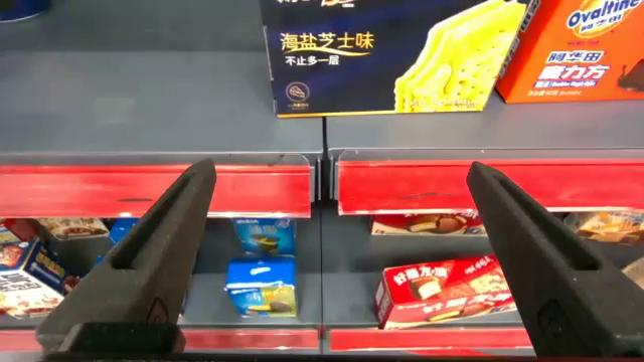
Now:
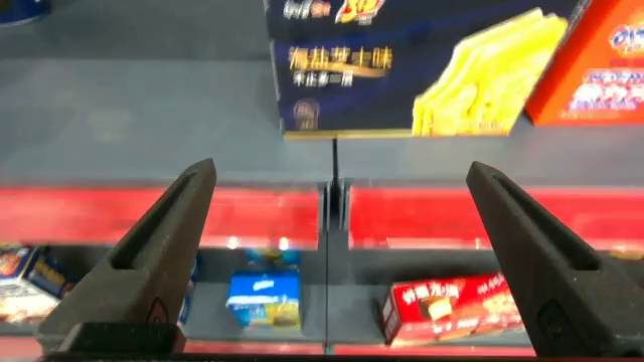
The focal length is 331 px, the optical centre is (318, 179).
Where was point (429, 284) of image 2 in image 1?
[418, 265]
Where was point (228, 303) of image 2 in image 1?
[227, 287]
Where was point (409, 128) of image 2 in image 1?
[391, 106]
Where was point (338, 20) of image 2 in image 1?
[324, 4]
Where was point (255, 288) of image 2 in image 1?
[252, 273]
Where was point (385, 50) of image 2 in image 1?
[367, 35]
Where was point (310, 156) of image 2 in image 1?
[302, 133]
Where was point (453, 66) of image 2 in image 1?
[428, 48]
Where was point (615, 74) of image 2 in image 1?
[573, 54]
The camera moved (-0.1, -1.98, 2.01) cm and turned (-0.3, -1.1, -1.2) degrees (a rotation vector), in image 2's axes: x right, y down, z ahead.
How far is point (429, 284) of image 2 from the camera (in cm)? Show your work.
Match in image 1: (418, 265)
Lens distortion: small
With the camera's turn undone = (418, 265) rotated by (0.3, 1.1, 1.2) degrees = (423, 266)
Parallax in y = 266 − 284 = -18 px
Pixels from centre = 266 − 179 = 87 px
Depth = (focal length × move down − pixels from centre × move ahead) / parallax = (331 × (-1.98) − 87 × 2.01) / (-18) = (-655.38 − 174.87) / (-18) = -830.25 / (-18) = 46.1 cm
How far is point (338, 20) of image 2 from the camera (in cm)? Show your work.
Match in image 1: (324, 4)
Lens distortion: small
With the camera's turn undone = (324, 4) rotated by (0.3, 1.1, 1.2) degrees = (334, 2)
Parallax in y = 2 − 20 = -18 px
Pixels from centre = 2 − 179 = -177 px
Depth = (focal length × move down − pixels from centre × move ahead) / parallax = (331 × (-1.98) − (-177) × 2.01) / (-18) = (-655.38 − (-355.77)) / (-18) = -299.61 / (-18) = 16.6 cm
